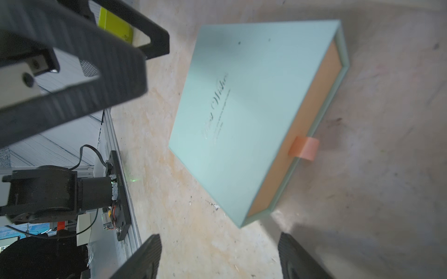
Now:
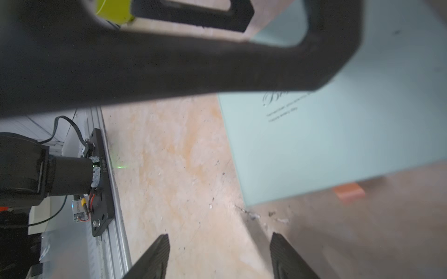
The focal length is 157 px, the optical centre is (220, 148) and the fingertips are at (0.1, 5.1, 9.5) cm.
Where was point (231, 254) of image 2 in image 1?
[206, 241]
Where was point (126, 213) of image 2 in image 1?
[138, 218]
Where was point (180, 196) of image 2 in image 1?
[170, 198]
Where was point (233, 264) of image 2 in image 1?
[208, 249]
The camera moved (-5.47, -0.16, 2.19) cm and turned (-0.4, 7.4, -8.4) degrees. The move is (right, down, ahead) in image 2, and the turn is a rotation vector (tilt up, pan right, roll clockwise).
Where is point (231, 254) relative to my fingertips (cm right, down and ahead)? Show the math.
In image 1: (206, 241)
Lens distortion: small
Without the rotation = (206, 241) rotated by (0.4, -7.4, 8.4) degrees = (172, 237)
Disparity in x = 172 - 231 = -59 px
Pixels from centre = 172 - 220 = -48 px
Depth = (focal length * move right - pixels from centre * move ahead) / disparity = (157 * (-5.47) - (-48) * 2.19) / (-59) = (-858.79 - (-105.12)) / (-59) = -753.67 / (-59) = 12.8 cm
Right of the camera ≈ 0.9 cm
Down from the camera ≈ 8.1 cm
From the fingertips = (right, down, depth) - fingertips = (0.9, 8.1, 12.8) - (0.1, 5.1, 9.5) = (0.8, 3.0, 3.3) cm
Would the fingertips close on that exact spot? no
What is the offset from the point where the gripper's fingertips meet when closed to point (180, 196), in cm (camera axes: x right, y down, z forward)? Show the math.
In image 1: (170, 198)
Lens distortion: small
Without the rotation = (170, 198) rotated by (0.4, -7.4, 8.4) degrees = (140, 190)
Disparity in x = 140 - 180 = -40 px
Pixels from centre = 140 - 220 = -80 px
Depth = (focal length * move right - pixels from centre * move ahead) / disparity = (157 * (-5.47) - (-80) * 2.19) / (-40) = (-858.79 - (-175.2)) / (-40) = -683.59 / (-40) = 17.1 cm
Right of the camera ≈ -4.4 cm
Down from the camera ≈ 4.9 cm
From the fingertips = (right, down, depth) - fingertips = (-4.4, 4.9, 17.1) - (0.1, 5.1, 9.5) = (-4.5, -0.2, 7.6) cm
Would the fingertips close on that exact spot? no
